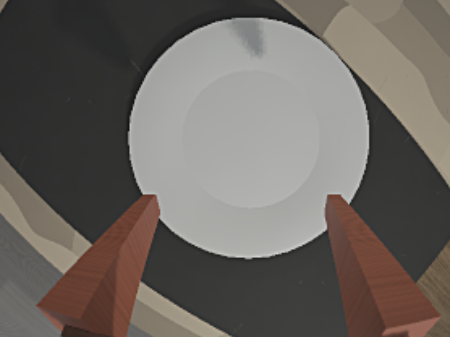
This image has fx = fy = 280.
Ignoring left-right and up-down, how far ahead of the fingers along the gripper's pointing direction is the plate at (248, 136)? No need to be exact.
The plate at (248, 136): 0.11 metres.
